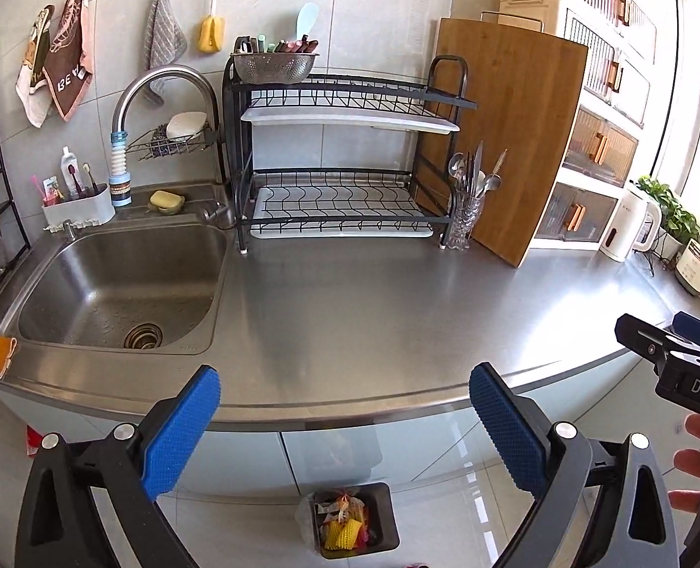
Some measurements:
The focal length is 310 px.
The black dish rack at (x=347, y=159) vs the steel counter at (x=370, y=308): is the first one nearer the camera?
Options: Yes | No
No
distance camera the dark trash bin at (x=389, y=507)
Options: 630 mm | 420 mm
630 mm
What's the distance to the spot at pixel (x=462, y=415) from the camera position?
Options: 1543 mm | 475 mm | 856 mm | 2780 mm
475 mm
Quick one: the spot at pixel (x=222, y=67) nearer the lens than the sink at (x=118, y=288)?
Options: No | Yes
Yes
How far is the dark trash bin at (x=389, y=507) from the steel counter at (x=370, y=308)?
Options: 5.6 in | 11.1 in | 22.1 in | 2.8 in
22.1 in
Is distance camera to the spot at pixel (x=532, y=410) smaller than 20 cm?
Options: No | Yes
Yes
